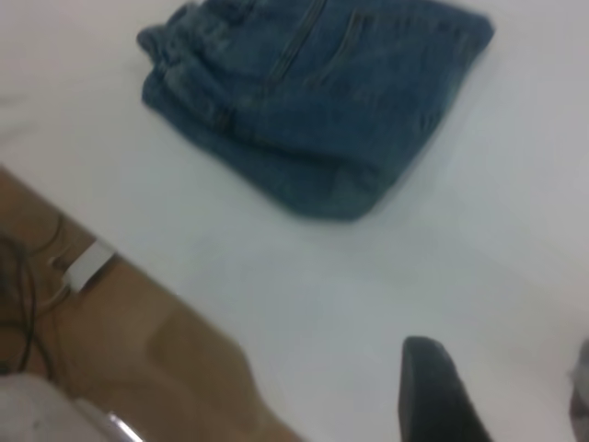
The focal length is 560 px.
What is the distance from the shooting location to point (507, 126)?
49.1 centimetres

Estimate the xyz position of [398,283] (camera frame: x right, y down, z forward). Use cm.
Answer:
(8.5, 4.4, 43.9)

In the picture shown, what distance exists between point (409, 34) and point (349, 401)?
340 millimetres

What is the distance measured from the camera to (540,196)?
0.461m

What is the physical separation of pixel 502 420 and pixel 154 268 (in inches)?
11.22

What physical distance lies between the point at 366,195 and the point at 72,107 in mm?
294

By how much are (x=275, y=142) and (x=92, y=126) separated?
0.177 metres

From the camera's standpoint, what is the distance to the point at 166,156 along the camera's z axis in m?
0.506

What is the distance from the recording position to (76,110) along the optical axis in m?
0.535

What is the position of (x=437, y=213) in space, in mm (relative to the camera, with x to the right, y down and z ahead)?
(122, -12, 462)

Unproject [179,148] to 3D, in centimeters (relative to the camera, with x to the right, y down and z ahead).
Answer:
(-10.0, -7.1, 50.9)

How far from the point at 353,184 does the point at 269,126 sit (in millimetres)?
92

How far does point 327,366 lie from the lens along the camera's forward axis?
0.416 metres

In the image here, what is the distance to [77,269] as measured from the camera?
1.535ft

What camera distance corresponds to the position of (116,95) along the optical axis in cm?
54.0

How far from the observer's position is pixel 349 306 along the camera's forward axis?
1.424 ft

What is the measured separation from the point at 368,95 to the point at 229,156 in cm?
13.7

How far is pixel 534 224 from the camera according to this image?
0.451 meters
